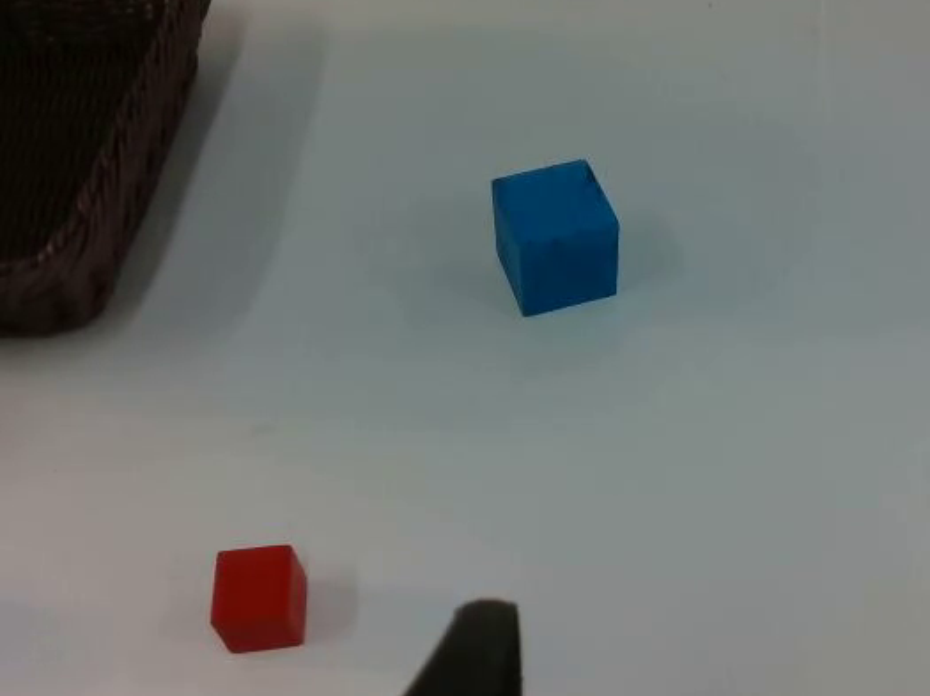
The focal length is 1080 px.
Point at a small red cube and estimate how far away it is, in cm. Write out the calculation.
Position in the image: (259, 597)
Opposite edges: (258, 546), (258, 650)
Size in the image = 650 - 546 = 104 px
Real size ≈ 4.0 cm
Distance from the camera = focal length × real size / size in the image = 1080 × 4.0 / 104 = 41.5 cm
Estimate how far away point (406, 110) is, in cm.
64.1
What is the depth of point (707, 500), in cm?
45.8
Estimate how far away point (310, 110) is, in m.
0.64
